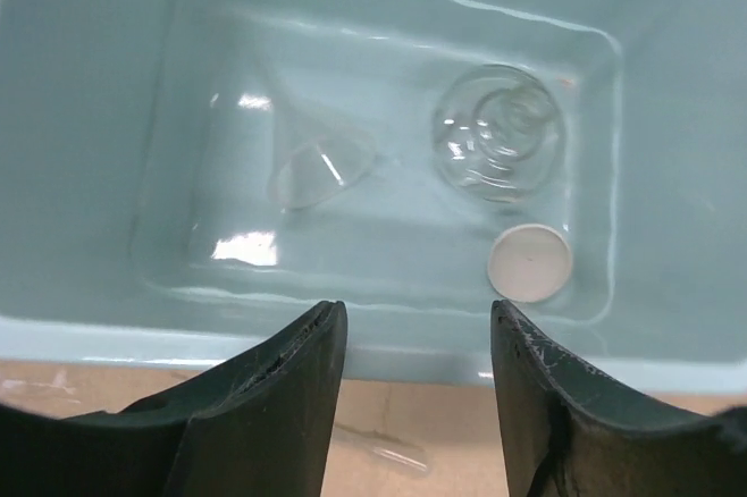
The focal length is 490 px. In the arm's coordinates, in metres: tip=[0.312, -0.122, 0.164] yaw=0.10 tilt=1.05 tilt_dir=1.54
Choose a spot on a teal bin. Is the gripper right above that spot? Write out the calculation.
Teal bin: at (135, 263)
Going straight down, the gripper lands at: (373, 316)
Offset right in the image ≈ -0.118 m
Offset up in the image ≈ 0.024 m
Image right, in the arm's axes = (cos(yaw), sin(yaw)) = (cos(0.10), sin(0.10)) = (0.995, 0.100)
Image up, in the arm's axes = (-sin(yaw), cos(yaw)) = (-0.100, 0.995)
Move = offset right × image right + offset up × image up = -0.118 × (0.995, 0.100) + 0.024 × (-0.100, 0.995) = (-0.120, 0.012) m
Target = tip + move = (0.312, -0.122) + (-0.120, 0.012) = (0.192, -0.110) m
Distance to move = √((-0.120)² + 0.012²) = 0.121 m
Lined up (within 0.02 m)? 0.121 ≥ 0.02, so no
